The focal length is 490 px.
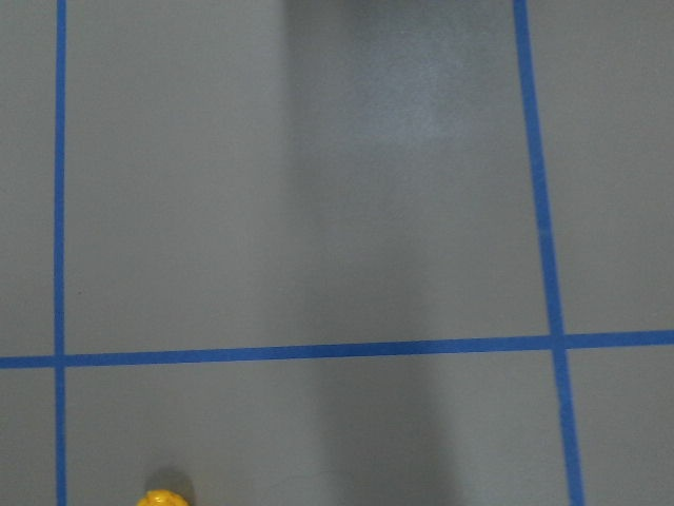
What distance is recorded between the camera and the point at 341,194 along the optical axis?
357 mm

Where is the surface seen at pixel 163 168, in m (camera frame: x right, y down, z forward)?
(-0.137, -0.066, 0.384)

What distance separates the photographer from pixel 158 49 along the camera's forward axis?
39.0 cm

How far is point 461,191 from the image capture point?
34.2 cm

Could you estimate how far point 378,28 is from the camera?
358 mm

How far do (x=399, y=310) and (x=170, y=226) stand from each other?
189 millimetres

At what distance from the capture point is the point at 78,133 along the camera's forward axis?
40.0 centimetres

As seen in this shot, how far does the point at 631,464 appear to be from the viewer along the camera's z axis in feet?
1.034

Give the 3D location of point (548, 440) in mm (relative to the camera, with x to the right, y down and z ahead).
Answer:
(141, 127, 325)

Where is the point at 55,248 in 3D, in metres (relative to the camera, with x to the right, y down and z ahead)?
(-0.232, -0.002, 0.400)

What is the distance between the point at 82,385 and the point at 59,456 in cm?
6.2

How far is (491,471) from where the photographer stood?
33.1 centimetres

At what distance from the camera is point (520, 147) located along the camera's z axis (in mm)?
336

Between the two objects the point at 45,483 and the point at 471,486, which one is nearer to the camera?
the point at 471,486

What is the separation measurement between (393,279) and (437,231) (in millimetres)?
46

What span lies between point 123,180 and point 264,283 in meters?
0.144

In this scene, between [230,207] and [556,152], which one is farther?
[230,207]

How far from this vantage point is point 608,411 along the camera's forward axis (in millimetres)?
319

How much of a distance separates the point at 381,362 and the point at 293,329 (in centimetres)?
6.9

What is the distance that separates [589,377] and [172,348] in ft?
0.985
